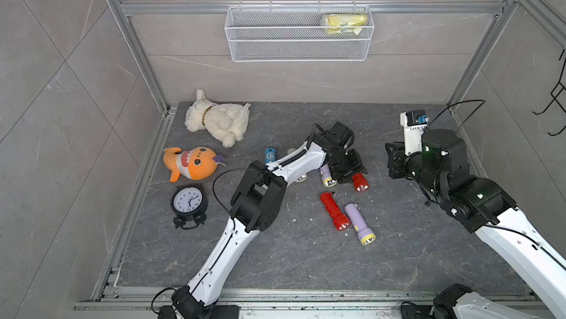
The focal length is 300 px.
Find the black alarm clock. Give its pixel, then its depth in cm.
(189, 201), 93.6 cm
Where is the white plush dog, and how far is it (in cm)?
(228, 122), 104.1 cm
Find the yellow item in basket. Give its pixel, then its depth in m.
(341, 22), 0.862 m
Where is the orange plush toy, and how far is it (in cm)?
(195, 163), 95.3 cm
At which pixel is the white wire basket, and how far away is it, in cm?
(322, 33), 91.0 cm
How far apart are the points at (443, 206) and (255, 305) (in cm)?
54.6
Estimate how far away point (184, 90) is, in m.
1.206
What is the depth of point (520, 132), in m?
0.928
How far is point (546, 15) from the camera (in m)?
0.782
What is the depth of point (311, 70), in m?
1.162
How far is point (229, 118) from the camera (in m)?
1.045
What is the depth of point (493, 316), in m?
0.557
